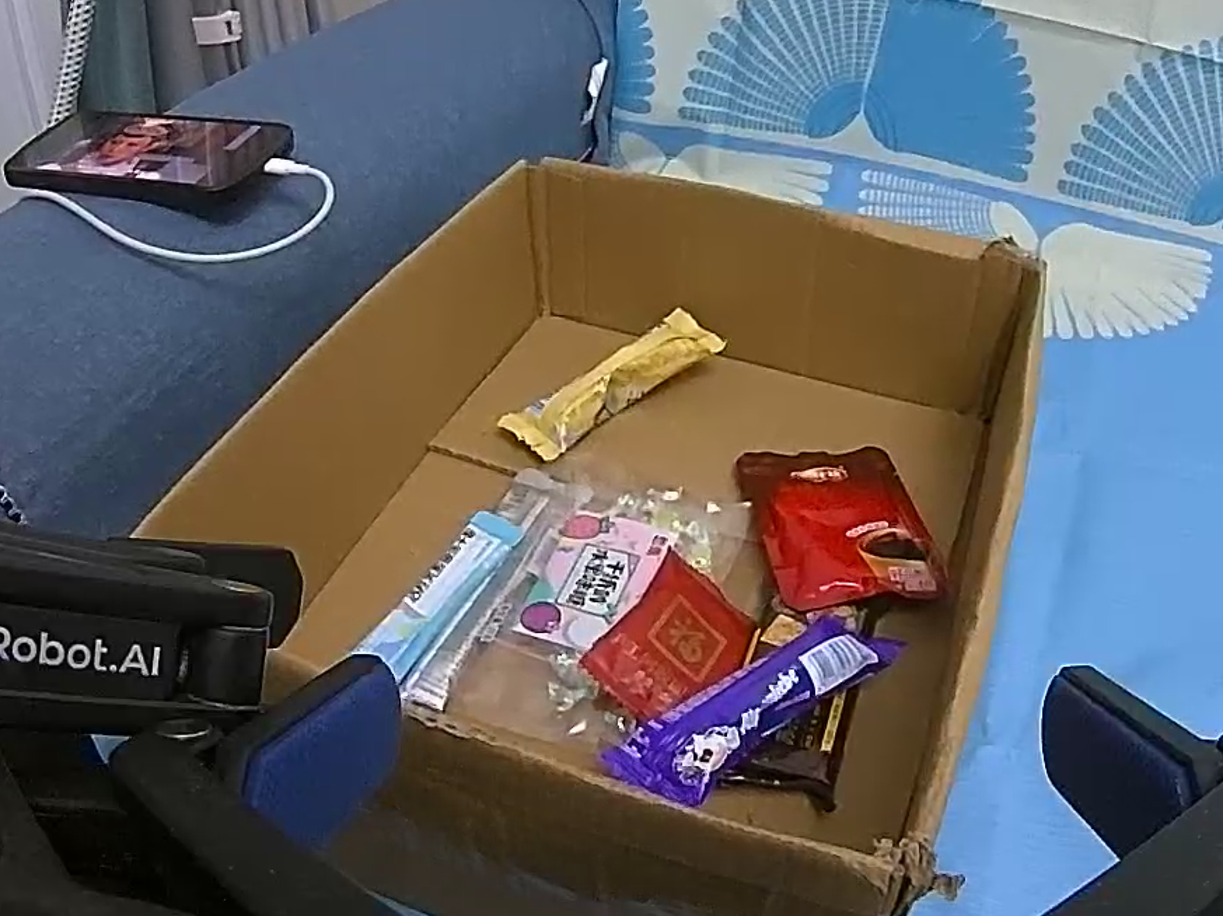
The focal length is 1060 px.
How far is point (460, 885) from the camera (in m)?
0.333
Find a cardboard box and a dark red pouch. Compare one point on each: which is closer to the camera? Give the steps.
Cardboard box: pixel (860, 336), depth ≈ 55.9 cm
Dark red pouch: pixel (838, 520), depth ≈ 47.8 cm
Comparison: 47.8 < 55.9
Closer: dark red pouch
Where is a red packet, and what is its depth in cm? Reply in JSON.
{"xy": [681, 639], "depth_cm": 41.0}
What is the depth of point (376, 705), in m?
0.122
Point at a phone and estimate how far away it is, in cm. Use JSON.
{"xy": [168, 158], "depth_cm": 47.8}
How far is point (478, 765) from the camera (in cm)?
28.4
